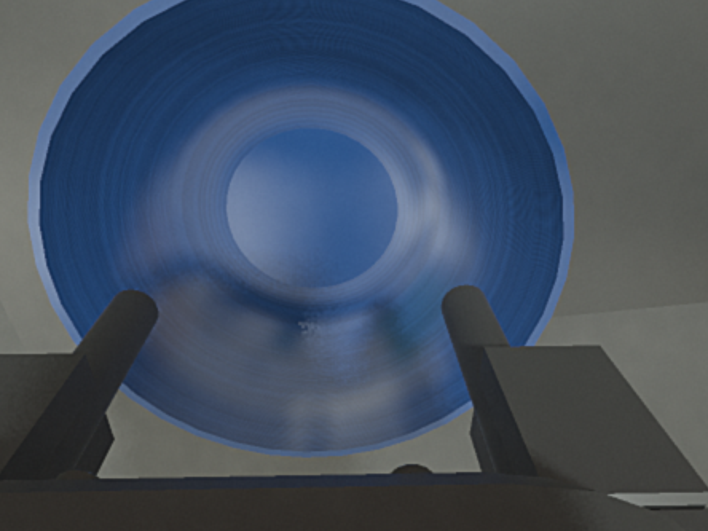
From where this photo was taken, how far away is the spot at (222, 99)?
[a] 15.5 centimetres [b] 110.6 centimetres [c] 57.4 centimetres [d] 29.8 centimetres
a
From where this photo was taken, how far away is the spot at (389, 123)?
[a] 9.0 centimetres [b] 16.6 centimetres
b
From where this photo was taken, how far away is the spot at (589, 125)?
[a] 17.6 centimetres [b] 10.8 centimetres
a
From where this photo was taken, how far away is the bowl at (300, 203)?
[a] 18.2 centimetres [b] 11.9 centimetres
a
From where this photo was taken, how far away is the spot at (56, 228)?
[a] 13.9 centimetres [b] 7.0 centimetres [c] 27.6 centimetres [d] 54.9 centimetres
a
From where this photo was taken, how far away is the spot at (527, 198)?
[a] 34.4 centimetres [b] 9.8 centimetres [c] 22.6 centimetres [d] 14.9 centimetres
d
